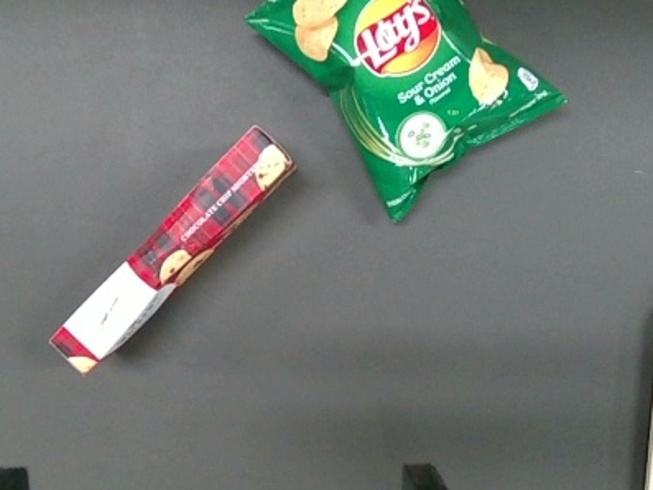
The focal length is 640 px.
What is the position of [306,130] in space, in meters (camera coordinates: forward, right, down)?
(0.561, -0.018, -0.099)

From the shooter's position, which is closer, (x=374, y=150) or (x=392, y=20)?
(x=392, y=20)

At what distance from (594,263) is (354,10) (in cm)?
30.4

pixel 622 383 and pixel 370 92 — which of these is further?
pixel 622 383

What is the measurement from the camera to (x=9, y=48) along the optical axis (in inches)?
21.20

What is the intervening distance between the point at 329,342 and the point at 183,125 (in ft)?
0.77

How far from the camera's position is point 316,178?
1.854ft

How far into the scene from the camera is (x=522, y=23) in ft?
1.85

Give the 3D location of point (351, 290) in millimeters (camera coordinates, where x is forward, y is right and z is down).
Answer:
(575, 21, 41)

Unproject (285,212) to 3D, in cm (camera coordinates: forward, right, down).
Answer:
(56.6, -3.7, -2.8)

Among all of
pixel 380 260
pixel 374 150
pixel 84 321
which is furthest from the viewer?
pixel 380 260

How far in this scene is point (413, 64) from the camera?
497 mm

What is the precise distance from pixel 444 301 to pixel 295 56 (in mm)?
249

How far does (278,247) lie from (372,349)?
0.411 feet

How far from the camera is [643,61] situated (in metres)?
0.57

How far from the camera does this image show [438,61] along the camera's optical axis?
0.50 metres

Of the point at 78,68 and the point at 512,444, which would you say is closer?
the point at 78,68

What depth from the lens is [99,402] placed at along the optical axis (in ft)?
1.87

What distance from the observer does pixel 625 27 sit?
0.57 meters

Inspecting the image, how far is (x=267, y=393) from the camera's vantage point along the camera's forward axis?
1.902 ft

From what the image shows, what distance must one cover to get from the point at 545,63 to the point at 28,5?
1.470 feet

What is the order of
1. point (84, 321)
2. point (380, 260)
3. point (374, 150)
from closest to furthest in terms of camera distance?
point (84, 321), point (374, 150), point (380, 260)

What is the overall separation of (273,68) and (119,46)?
13.6 cm
